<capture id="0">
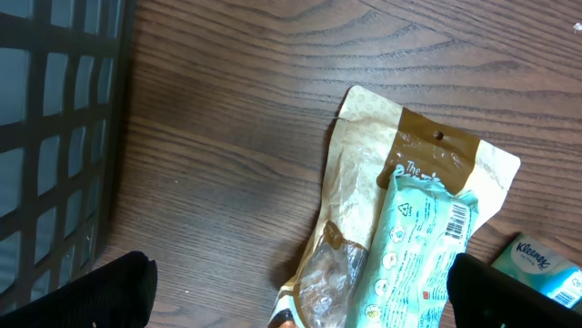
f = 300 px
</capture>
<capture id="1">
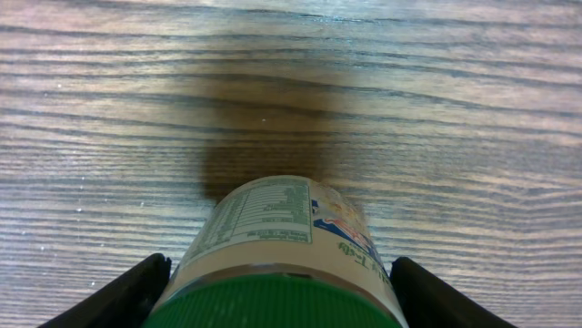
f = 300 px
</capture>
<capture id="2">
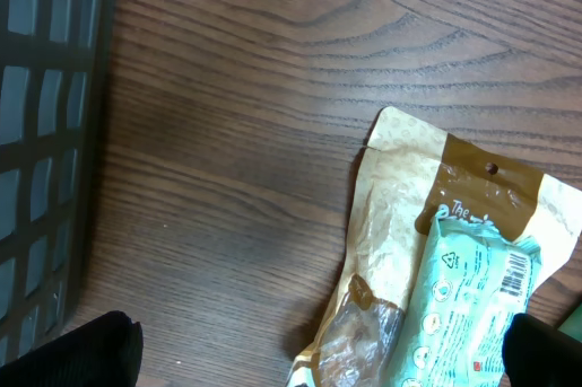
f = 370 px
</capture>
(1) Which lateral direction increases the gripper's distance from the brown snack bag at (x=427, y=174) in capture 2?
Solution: Left.
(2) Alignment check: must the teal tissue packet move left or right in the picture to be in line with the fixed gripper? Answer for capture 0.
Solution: Left.
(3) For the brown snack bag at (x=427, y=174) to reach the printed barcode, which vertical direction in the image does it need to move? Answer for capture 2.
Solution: Down.
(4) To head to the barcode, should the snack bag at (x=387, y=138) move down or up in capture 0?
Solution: Down.
